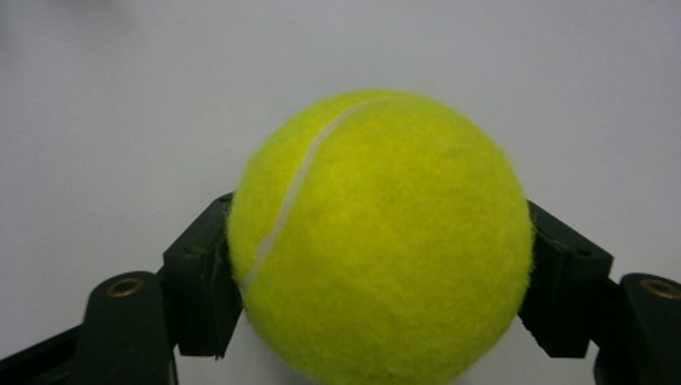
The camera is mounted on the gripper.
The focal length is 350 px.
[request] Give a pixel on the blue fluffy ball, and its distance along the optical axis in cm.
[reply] I don't see any blue fluffy ball in this image.
[request] Estimate how far from the lens the tennis ball near [378, 241] is.
[reply] Maybe 5.4 centimetres.
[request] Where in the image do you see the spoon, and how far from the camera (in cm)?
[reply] I don't see the spoon anywhere in the frame.
[request] Can you tell how far the spot at [349, 45] is from the camera?
[reply] Depth: 17.6 centimetres.
[request] Where along the depth axis is the spot at [575, 82], counting from the camera?
[reply] I'd say 17.0 centimetres.
